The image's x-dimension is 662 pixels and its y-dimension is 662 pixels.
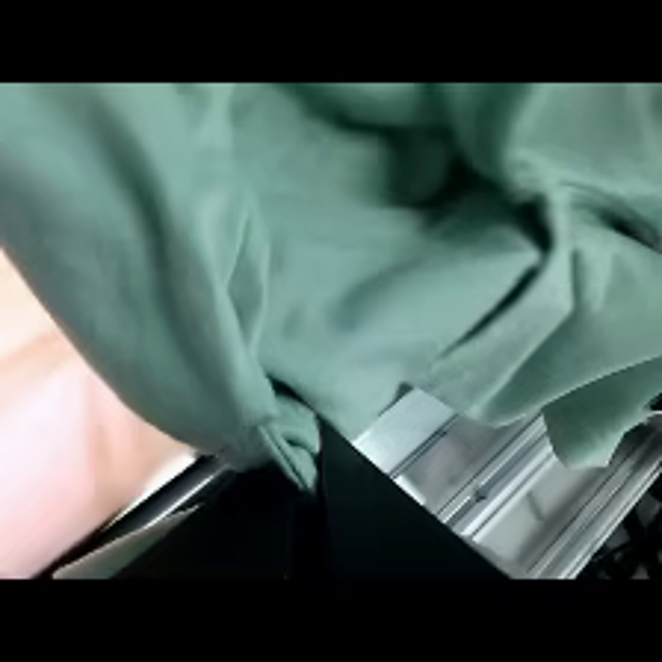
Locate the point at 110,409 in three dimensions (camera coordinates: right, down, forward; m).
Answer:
(-0.070, 0.024, 0.250)

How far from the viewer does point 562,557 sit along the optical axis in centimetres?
50.8

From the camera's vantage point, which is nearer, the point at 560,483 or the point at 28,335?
the point at 28,335

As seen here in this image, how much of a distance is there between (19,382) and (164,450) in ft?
0.219

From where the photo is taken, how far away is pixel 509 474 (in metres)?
0.404

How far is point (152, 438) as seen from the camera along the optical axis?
0.267 m

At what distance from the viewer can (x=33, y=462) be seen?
242 mm

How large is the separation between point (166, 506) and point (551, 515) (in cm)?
33.7

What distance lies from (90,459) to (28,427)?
0.029 metres

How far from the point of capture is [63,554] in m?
0.261

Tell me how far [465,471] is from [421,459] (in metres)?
0.043

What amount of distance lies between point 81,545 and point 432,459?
0.189 m

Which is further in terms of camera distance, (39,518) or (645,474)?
(645,474)

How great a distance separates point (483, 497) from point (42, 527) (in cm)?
23.8

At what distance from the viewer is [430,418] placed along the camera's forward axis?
1.178 ft

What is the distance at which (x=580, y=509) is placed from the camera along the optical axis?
20.73 inches

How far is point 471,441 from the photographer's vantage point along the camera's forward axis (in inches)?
15.62

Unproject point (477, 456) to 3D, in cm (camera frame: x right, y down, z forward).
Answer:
(9.6, 6.5, 40.4)

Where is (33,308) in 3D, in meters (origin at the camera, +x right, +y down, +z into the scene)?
(-0.085, -0.010, 0.219)

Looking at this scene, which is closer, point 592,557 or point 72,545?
point 72,545

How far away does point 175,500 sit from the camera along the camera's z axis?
0.933 ft
